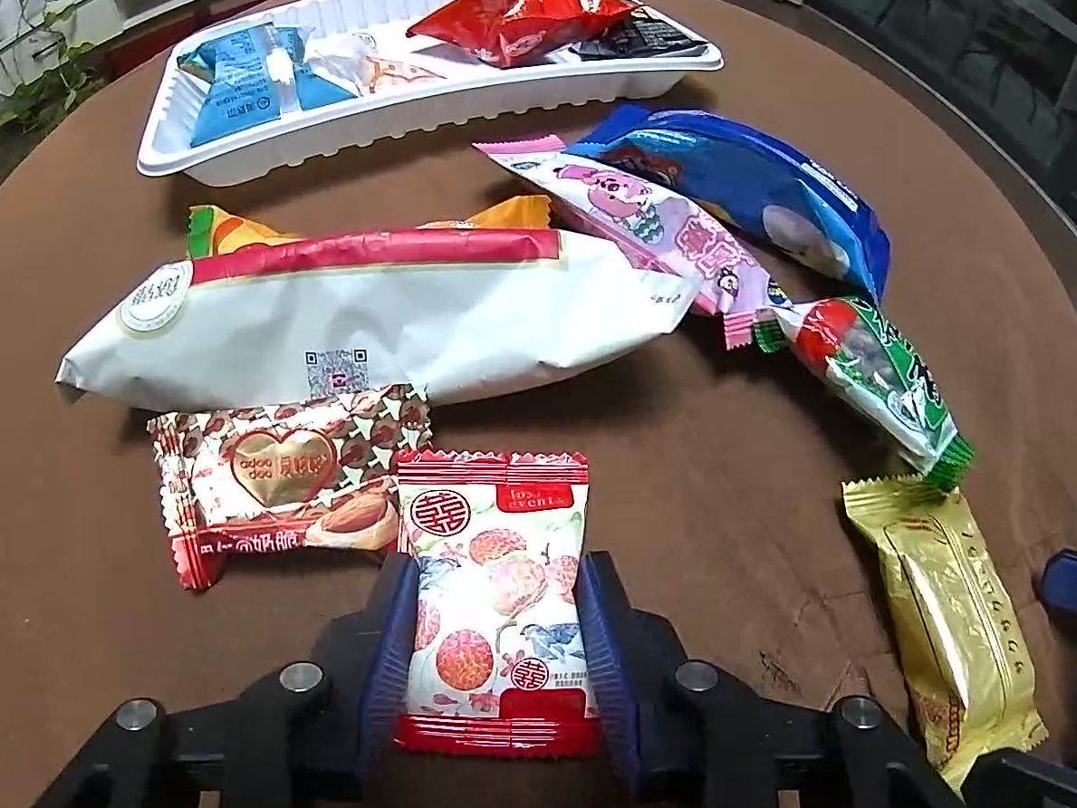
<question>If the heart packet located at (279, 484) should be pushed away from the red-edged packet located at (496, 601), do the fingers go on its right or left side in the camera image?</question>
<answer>right</answer>
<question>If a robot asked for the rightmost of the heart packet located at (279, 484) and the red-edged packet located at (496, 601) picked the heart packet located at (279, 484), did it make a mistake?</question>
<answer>yes</answer>
